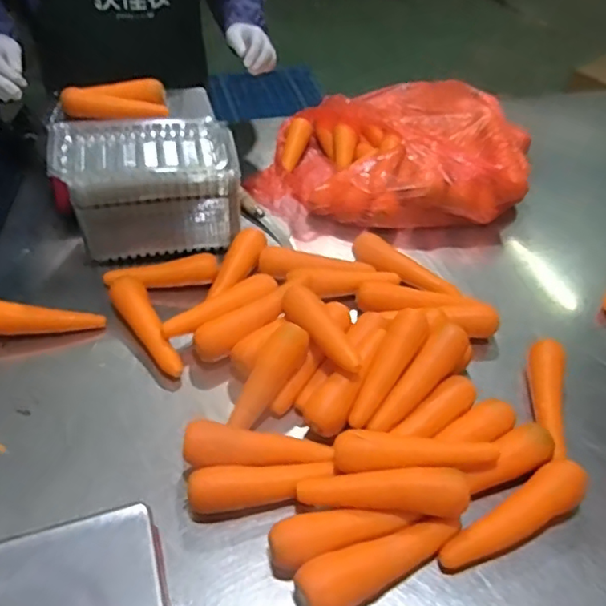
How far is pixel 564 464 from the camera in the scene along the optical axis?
0.628 m

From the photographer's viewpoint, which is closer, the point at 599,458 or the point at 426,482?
the point at 426,482

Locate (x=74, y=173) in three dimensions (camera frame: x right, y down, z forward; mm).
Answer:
(-314, -177, 792)

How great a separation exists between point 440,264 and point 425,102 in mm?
352

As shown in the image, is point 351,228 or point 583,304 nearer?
point 583,304

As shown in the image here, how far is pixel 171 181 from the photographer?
848 mm

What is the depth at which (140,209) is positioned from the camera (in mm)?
867

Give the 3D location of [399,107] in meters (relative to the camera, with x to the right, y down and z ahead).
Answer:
(0.190, -0.385, 1.136)

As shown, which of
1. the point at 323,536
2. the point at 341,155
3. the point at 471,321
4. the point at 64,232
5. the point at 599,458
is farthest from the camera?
the point at 341,155

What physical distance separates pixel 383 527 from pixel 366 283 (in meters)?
0.365

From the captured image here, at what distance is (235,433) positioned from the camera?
2.122 ft

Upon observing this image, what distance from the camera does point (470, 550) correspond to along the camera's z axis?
1.920 ft

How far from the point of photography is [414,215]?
1.003 m

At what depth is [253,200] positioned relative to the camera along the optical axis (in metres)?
1.049

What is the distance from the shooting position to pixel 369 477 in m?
0.609

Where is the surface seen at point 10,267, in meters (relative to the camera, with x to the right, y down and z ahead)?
(-0.468, -0.057, 0.924)

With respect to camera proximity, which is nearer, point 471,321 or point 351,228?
point 471,321

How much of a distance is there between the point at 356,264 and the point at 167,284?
0.287 m

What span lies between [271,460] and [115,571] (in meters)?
0.206

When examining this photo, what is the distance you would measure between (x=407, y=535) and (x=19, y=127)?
1105 millimetres

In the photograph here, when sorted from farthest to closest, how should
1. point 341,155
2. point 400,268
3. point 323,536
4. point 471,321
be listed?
point 341,155 → point 400,268 → point 471,321 → point 323,536

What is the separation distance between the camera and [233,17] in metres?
1.160

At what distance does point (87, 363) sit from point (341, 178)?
0.520 meters
